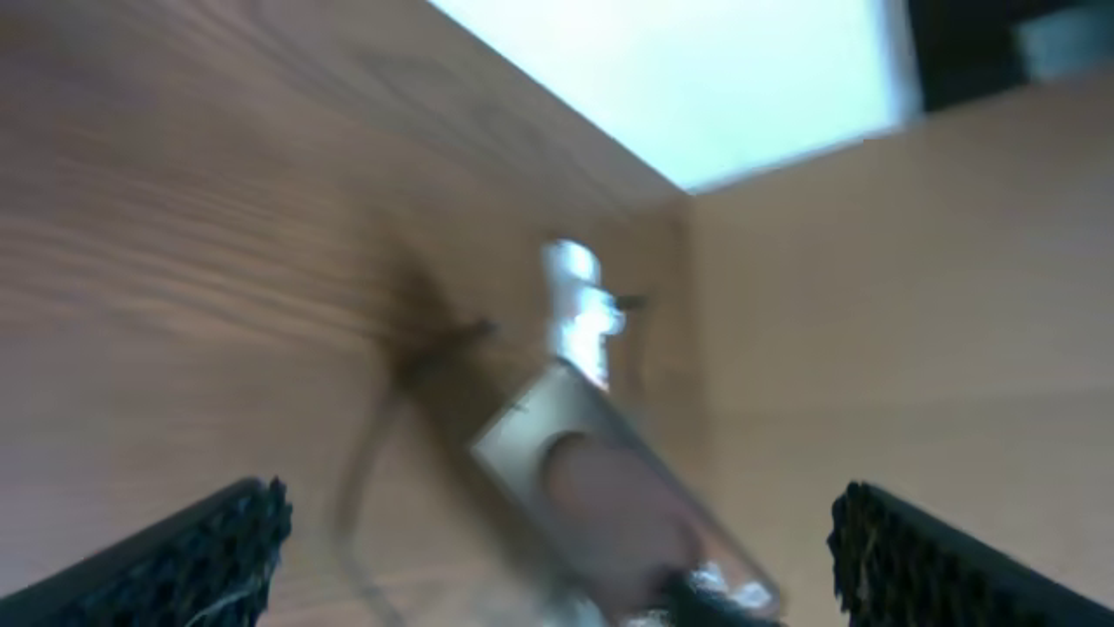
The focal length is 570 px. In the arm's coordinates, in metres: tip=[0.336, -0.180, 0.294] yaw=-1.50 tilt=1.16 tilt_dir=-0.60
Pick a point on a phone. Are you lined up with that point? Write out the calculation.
Phone: at (599, 488)
Where the gripper would land if lowered vertically: (16, 508)
Error right in the image ≈ 0.179 m
Error up in the image ≈ 0.013 m
Image right, in the arm's axes = (cos(yaw), sin(yaw)) = (cos(-1.50), sin(-1.50)) = (0.071, -0.997)
Image up, in the arm's axes = (-sin(yaw), cos(yaw)) = (0.997, 0.071)
Move = error right × image right + error up × image up = 0.179 × (0.071, -0.997) + 0.013 × (0.997, 0.071) = (0.026, -0.178) m
Target = tip + move = (0.336, -0.180) + (0.026, -0.178) = (0.362, -0.358) m
Distance to move = √(0.026² + (-0.178)²) = 0.180 m
Lined up (within 0.02 m)? 0.180 ≥ 0.02, so no
